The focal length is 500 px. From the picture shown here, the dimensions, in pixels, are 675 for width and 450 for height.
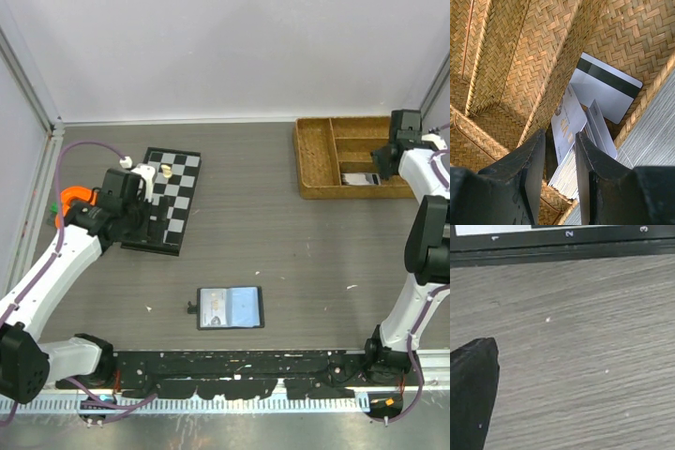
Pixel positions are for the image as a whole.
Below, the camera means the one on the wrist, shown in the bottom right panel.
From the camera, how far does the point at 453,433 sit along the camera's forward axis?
0.394 ft

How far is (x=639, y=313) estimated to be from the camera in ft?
0.93

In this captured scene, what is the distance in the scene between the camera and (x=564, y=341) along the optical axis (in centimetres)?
29.7

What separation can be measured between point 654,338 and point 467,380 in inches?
6.92

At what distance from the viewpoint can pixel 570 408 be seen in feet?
1.02

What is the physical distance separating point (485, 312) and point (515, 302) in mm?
19

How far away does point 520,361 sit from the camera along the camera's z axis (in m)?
0.30

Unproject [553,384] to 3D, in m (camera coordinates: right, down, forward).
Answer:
(-0.004, 0.027, 0.307)

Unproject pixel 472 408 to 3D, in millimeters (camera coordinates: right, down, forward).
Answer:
(-22, 18, 133)

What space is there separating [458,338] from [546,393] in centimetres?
6.1

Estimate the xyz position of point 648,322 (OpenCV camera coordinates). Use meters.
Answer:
(0.050, -0.008, 0.285)

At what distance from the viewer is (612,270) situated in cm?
27.9

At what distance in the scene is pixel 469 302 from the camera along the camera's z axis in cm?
29.7

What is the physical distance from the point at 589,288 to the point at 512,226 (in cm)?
6.3

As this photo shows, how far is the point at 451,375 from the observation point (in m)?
0.12

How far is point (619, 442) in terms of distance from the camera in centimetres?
31.3
